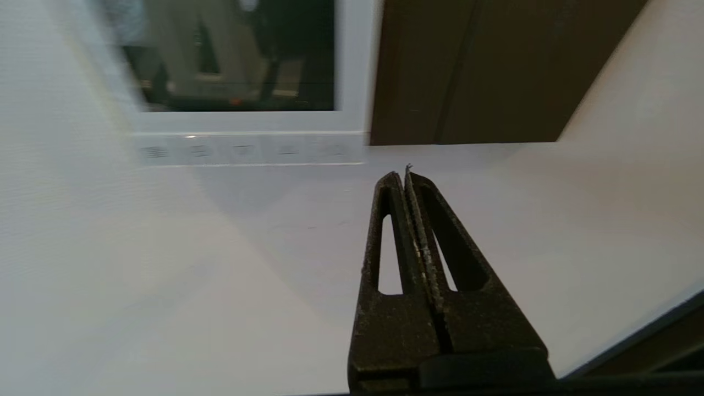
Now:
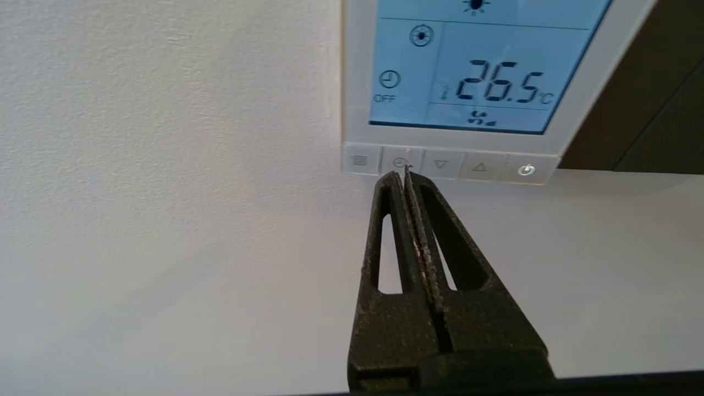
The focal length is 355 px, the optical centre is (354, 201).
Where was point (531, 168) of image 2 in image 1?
[343, 147]
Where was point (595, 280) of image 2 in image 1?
hidden
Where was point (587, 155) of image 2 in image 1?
[399, 130]
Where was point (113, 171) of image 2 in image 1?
out of view
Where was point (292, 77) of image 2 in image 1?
[60, 65]
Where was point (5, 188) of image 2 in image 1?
out of view
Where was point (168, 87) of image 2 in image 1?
out of view
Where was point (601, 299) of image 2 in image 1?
hidden
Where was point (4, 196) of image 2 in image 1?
out of view
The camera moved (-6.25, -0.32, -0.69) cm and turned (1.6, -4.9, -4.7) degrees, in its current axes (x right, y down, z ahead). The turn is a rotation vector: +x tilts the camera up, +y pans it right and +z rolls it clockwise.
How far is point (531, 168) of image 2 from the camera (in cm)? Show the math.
In image 1: (343, 147)
Lens distortion: small
With the camera's turn undone = (343, 147) rotated by (-1.6, 4.9, 4.7) degrees = (377, 158)
Shift in x = 377 − 531 = -154 px
Pixels from centre = 377 − 354 = 23 px
Depth = (focal length × move right − pixels from centre × move ahead) ÷ shift = (355 × (-6.25) − 23 × (-0.69)) ÷ (-154) = (-2218.75 − (-15.87)) ÷ (-154) = -2202.88 ÷ (-154) = 14.3 cm
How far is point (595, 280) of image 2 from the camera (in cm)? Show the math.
In image 1: hidden, so can't triangulate
Estimated depth ≈ 22.6 cm
